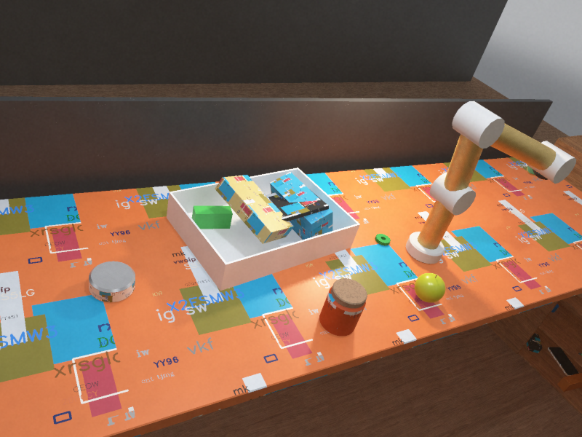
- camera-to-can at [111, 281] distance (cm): 95
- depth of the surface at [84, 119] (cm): 112
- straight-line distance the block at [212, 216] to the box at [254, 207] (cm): 13
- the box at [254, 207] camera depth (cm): 109
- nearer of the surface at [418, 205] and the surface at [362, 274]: surface at [362, 274]
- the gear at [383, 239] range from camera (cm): 130
